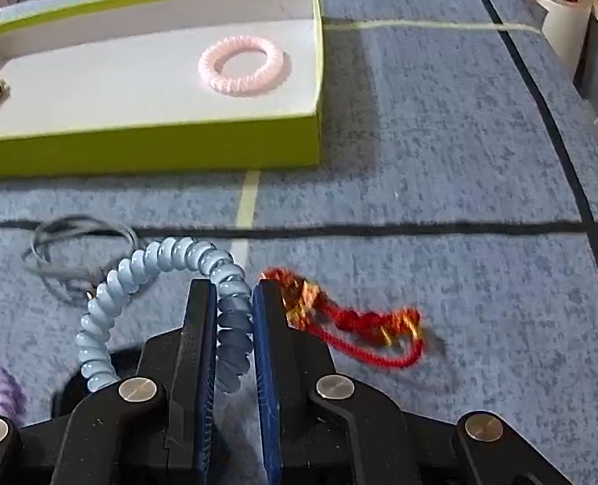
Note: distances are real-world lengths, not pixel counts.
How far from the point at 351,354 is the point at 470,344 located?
4.4 centimetres

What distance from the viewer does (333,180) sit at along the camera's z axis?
8.49 inches

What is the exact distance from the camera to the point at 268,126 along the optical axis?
0.658 feet

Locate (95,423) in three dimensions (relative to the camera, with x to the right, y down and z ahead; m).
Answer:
(-0.031, 0.030, 0.069)

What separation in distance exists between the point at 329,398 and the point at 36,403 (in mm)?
135

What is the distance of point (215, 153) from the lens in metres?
0.214

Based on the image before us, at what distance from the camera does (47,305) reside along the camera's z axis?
0.185 metres

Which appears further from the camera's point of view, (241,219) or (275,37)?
(275,37)

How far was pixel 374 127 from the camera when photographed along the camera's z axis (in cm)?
23.4

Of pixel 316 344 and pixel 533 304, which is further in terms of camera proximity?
pixel 533 304

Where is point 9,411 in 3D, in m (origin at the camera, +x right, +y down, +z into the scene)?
(-0.106, 0.069, 0.152)

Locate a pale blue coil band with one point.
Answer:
[146, 275]

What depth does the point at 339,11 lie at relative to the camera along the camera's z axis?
305 mm

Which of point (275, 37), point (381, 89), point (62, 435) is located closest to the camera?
point (62, 435)

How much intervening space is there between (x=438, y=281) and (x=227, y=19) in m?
0.233

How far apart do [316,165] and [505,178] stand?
0.089m

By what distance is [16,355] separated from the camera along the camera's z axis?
6.73 inches

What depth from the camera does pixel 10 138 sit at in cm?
20.6
